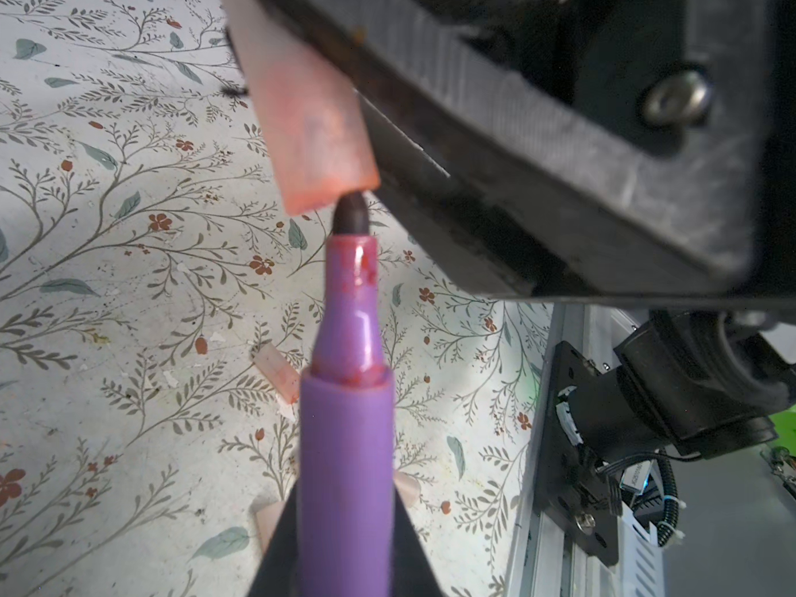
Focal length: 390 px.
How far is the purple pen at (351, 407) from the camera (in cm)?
5.9
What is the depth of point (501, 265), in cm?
8.2
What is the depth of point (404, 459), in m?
0.256
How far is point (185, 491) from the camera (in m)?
0.187
